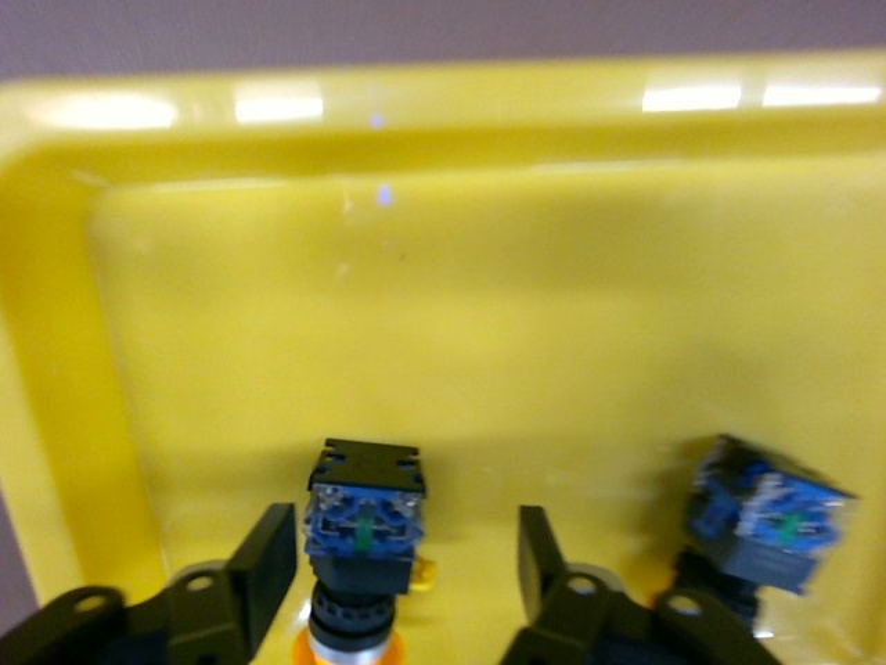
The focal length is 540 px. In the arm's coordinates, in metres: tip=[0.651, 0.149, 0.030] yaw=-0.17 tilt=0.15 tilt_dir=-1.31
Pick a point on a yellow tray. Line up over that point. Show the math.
Yellow tray: at (546, 276)
Spot straight below the gripper: (411, 527)
Gap right in the image ≈ 0.046 m
Gap up in the image ≈ 0.073 m
Image right, in the arm's axes = (cos(yaw), sin(yaw)) = (cos(-0.17), sin(-0.17)) = (0.986, -0.169)
Image up, in the arm's axes = (-sin(yaw), cos(yaw)) = (0.169, 0.986)
Move = gap right * image right + gap up * image up = 0.046 * (0.986, -0.169) + 0.073 * (0.169, 0.986) = (0.058, 0.064) m
New position = tip + move = (0.651, 0.149) + (0.058, 0.064) = (0.709, 0.213) m
Distance to move = sqrt(0.058^2 + 0.064^2) = 0.086 m
Lined up to begin with (within 0.02 m)? 0.086 >= 0.02, so no
